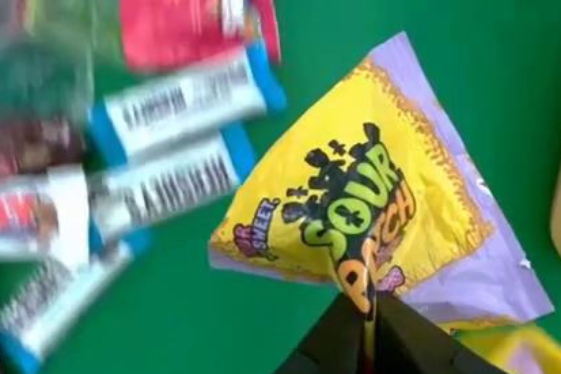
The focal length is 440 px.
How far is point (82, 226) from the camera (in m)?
0.206
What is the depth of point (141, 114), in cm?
20.7
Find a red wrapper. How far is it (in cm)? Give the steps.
Position in the image: (178, 33)
Edges: (122, 35), (277, 35)
Size in pixels = 277 - 122 = 155 px
True size ≈ 7.2 cm
Distance = focal length * true size / size in pixels = 440 * 7.2 / 155 = 20.4 cm
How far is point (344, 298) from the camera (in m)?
0.098
